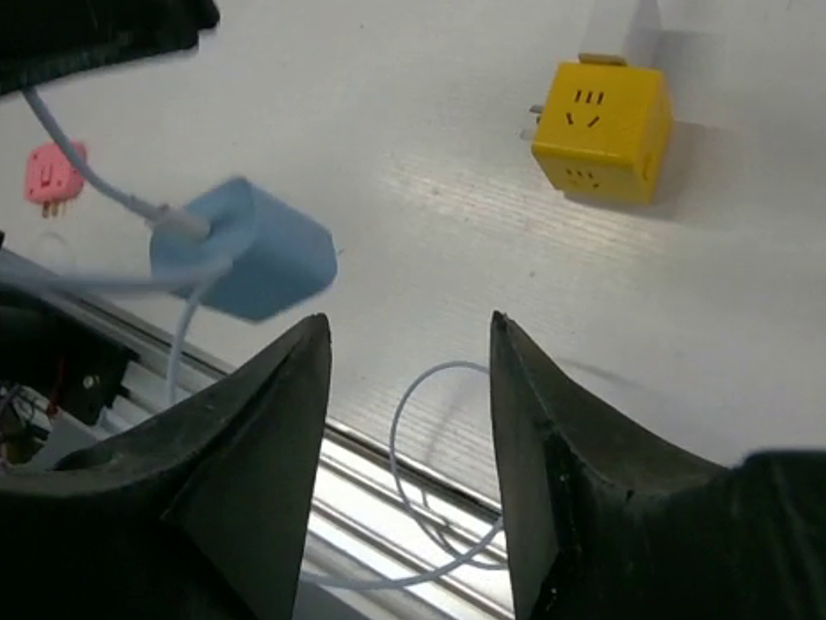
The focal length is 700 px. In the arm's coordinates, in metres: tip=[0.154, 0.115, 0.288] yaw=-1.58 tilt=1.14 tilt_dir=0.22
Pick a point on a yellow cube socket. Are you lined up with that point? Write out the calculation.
Yellow cube socket: pixel (608, 128)
Going straight down, the gripper lands at: (656, 372)
Gap right in the image ≈ -0.004 m
Gap up in the image ≈ 0.125 m
Image right, in the arm's axes = (cos(yaw), sin(yaw)) = (cos(-1.58), sin(-1.58)) = (-0.009, -1.000)
Image up, in the arm's axes = (-sin(yaw), cos(yaw)) = (1.000, -0.009)
Move = gap right · image right + gap up · image up = -0.004 · (-0.009, -1.000) + 0.125 · (1.000, -0.009) = (0.125, 0.003) m
Target = tip + move = (0.154, 0.115) + (0.125, 0.003) = (0.279, 0.118) m
Length of the move = √(0.125² + 0.003²) = 0.125 m
Lined up (within 0.02 m)? 0.125 ≥ 0.02, so no
